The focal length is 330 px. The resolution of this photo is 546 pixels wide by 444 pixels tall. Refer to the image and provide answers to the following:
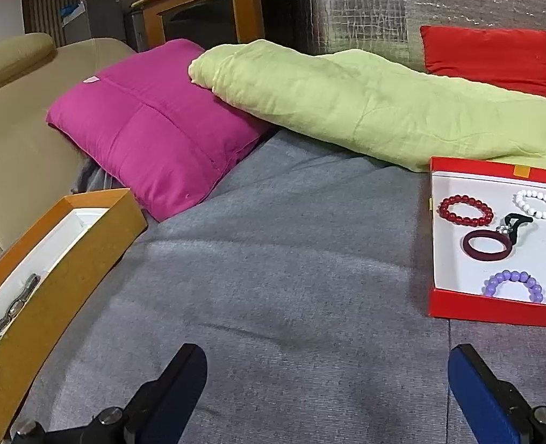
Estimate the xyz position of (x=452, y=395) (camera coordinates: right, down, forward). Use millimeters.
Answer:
(119, 116, 176)

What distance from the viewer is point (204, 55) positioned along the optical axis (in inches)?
20.31

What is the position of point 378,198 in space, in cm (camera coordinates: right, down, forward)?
(13.0, -3.1, 39.7)

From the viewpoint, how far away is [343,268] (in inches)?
11.95

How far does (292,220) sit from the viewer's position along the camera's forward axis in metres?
0.383

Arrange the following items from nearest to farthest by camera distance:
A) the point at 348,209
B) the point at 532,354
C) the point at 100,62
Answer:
the point at 532,354
the point at 348,209
the point at 100,62

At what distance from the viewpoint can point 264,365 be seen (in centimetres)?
23.0

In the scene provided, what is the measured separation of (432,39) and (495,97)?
1.601ft

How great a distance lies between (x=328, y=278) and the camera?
0.971ft

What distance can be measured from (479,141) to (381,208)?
194mm

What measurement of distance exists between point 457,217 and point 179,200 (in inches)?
14.12

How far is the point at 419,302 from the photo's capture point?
0.831 ft

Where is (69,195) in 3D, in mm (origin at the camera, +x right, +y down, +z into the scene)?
(-358, -54, 497)

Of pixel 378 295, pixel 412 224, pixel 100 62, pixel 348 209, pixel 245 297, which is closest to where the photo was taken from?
pixel 378 295

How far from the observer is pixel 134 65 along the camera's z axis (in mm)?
559

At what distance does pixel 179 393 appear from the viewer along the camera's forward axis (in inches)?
3.32

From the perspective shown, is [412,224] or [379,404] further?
[412,224]

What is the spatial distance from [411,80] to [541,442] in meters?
0.603

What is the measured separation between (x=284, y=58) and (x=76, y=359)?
1.665ft

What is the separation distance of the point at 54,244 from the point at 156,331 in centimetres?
29.0

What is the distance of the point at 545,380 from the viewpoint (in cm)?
15.7

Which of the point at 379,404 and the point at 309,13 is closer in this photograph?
the point at 379,404
